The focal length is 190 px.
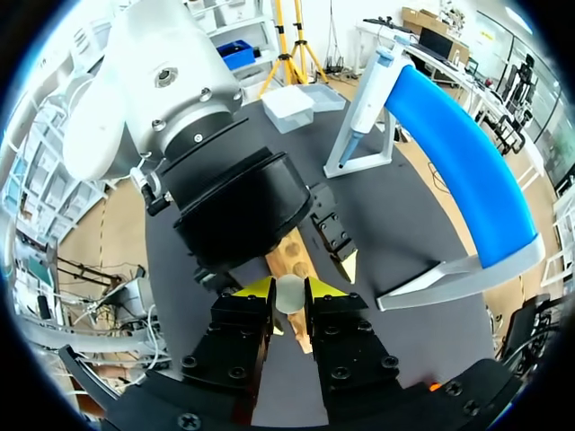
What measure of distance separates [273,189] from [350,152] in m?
0.241

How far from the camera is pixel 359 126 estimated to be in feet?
0.722

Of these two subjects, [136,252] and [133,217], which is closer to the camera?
[136,252]

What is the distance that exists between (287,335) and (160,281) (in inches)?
11.88

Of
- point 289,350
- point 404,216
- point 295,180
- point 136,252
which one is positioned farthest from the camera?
point 136,252

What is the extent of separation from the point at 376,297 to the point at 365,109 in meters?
0.296

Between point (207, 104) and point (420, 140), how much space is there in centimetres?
20.2

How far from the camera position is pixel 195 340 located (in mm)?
274

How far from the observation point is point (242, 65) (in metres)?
1.219

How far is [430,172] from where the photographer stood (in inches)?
48.42

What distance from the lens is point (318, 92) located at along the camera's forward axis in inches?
20.49

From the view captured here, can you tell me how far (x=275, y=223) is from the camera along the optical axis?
0.071 metres

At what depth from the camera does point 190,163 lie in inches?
4.00

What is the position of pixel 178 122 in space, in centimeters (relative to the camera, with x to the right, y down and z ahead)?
(-7.2, -5.6, 9.7)

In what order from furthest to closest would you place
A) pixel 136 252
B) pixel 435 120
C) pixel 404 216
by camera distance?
pixel 136 252
pixel 404 216
pixel 435 120

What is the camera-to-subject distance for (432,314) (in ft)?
0.794

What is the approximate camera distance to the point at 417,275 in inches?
11.12

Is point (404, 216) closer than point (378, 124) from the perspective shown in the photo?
Yes

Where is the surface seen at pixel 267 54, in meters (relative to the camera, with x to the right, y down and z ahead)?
(-0.214, -1.406, 1.285)

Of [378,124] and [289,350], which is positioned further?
[378,124]

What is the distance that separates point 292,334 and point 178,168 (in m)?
0.303

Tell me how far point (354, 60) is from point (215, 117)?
112.05 inches

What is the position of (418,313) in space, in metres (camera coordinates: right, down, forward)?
(0.234, 0.192, 0.251)
